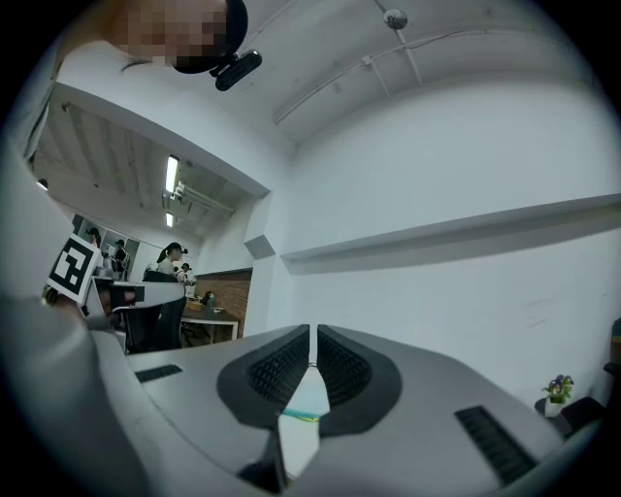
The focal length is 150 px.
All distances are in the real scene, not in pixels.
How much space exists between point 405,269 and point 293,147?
205.0 cm

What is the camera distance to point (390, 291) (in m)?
0.754

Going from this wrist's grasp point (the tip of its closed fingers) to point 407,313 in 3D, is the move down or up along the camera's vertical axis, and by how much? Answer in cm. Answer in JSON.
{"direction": "down", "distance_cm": 26.9}

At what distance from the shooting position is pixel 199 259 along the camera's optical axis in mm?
4911

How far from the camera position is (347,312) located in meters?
0.884

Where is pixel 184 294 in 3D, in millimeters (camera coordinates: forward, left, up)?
(1140, 1243, -418)

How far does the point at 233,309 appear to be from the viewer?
204.1 cm

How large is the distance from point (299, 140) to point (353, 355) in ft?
7.734

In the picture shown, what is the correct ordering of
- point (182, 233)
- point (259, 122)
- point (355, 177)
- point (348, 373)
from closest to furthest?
point (348, 373) < point (355, 177) < point (259, 122) < point (182, 233)

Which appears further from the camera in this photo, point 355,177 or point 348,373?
point 355,177

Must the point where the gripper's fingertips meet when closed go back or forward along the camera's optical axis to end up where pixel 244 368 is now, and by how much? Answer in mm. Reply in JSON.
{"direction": "back", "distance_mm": 55}

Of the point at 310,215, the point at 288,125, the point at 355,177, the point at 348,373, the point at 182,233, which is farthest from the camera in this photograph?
the point at 182,233

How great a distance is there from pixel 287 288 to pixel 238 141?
1543mm

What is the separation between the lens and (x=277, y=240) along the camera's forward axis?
128.7cm

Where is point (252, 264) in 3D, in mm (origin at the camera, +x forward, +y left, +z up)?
(1677, 708, -152)

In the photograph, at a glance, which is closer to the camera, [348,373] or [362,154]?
[348,373]

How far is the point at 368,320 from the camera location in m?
0.784

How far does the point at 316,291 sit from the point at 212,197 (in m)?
3.598

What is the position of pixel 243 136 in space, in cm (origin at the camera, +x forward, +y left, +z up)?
(122.2, 72.3, 121.2)

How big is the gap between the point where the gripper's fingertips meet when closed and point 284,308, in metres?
1.218

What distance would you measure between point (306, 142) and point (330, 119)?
0.441m

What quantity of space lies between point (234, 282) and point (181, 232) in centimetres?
508.3

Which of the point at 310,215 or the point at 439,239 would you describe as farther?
the point at 310,215

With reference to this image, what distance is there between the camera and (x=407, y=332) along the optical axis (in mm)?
628

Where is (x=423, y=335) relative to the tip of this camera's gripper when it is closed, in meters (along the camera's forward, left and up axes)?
(0.464, -0.564, -0.365)

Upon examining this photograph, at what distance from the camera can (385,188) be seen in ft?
2.585

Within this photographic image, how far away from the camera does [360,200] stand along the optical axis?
2.903 feet
